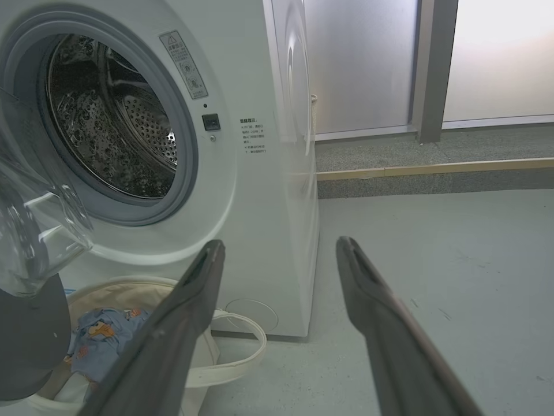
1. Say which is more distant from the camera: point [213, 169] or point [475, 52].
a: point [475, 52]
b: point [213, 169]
a: point [475, 52]
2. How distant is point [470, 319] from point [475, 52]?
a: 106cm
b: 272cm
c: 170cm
a: 106cm
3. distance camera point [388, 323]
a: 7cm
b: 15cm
a: 7cm
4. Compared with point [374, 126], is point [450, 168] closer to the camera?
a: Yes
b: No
a: Yes
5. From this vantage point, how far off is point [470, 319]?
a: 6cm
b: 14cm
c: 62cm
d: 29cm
c: 62cm
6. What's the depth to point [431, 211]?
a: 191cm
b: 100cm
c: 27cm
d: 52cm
b: 100cm
